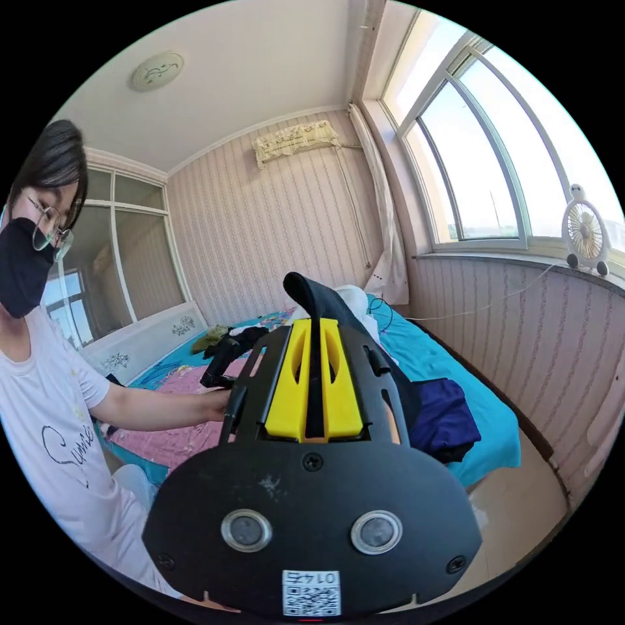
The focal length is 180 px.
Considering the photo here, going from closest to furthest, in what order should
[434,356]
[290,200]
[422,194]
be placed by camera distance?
1. [434,356]
2. [422,194]
3. [290,200]

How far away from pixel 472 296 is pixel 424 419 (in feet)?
3.755

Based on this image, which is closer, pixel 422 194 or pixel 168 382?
pixel 168 382

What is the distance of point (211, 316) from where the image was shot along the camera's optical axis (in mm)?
2346

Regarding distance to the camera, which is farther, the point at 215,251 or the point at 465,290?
the point at 215,251

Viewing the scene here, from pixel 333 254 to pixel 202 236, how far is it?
5.735 ft

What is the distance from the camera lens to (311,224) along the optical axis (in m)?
1.972

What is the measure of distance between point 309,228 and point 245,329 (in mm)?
1347

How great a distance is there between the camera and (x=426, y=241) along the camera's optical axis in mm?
1567

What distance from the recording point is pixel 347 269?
2.107 meters

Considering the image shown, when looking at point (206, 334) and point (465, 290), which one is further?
point (206, 334)

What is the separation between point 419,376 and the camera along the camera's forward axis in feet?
2.002

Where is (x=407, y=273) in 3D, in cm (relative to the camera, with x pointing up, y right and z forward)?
(51.6, 109.4, 194.2)

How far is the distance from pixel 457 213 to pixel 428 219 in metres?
0.391

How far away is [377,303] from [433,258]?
67.0 centimetres

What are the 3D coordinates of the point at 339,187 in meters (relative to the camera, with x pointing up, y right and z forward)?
(1.525, 0.300, 1.816)

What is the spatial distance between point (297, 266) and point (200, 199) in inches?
66.24

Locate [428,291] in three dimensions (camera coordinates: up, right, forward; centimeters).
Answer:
(25.8, 114.7, 160.3)

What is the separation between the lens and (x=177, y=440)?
53.5 cm

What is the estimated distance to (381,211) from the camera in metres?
1.639

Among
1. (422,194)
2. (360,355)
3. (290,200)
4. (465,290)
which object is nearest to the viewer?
(360,355)

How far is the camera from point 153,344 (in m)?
1.454

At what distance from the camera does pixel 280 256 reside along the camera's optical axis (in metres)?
2.097
